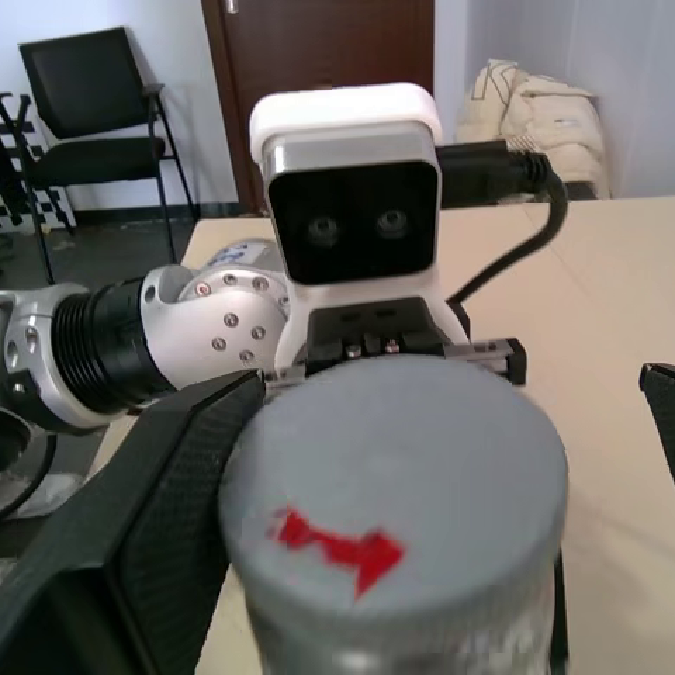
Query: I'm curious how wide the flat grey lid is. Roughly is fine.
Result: 46 mm.
